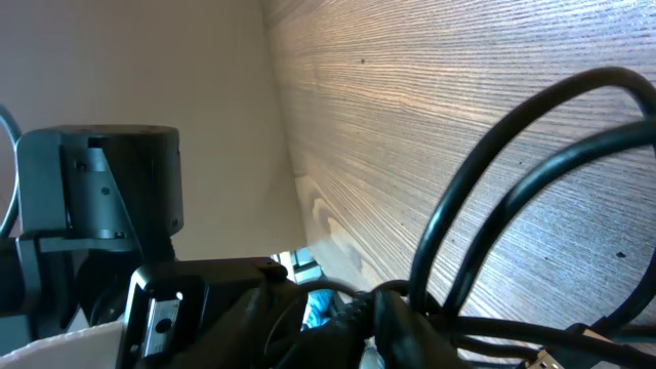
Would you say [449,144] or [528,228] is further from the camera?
[449,144]

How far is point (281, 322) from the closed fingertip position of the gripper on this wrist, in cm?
4.8

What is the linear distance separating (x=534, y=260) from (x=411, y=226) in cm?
13.3

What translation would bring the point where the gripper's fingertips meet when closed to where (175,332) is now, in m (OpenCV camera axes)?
(-0.055, 0.020, 0.027)

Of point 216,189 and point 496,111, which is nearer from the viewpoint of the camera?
point 496,111

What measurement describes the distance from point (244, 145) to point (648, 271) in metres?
0.657

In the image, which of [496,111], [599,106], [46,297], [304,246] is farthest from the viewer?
[304,246]

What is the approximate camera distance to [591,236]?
0.529ft

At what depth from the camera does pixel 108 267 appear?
0.177 metres

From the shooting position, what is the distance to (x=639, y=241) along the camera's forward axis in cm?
14.3

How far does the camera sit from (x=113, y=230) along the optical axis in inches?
6.38

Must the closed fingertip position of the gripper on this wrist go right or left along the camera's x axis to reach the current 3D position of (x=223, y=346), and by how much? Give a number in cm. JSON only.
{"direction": "left", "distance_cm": 1.8}

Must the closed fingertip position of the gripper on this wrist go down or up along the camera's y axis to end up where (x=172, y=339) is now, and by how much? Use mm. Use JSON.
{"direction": "down", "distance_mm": 23}

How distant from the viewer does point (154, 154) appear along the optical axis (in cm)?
16.3

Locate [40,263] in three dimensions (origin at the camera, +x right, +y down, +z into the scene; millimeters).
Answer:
(-139, 39, 160)

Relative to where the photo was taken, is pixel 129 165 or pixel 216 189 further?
pixel 216 189

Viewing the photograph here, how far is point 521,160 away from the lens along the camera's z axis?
0.187 m

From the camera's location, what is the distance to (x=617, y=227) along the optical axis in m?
0.149

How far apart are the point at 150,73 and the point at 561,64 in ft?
2.145

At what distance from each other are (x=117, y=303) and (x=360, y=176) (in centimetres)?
30.1

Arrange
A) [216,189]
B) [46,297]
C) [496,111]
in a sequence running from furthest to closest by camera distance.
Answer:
[216,189] > [496,111] > [46,297]

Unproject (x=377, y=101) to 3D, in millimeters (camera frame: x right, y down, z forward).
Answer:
(51, -79, 321)

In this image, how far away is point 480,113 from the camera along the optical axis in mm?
206

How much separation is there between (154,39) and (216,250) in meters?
0.456

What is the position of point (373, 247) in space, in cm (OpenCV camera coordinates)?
(6.3, 8.3, 43.1)

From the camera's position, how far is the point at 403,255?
0.358 meters

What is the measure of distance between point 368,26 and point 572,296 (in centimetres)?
25.4
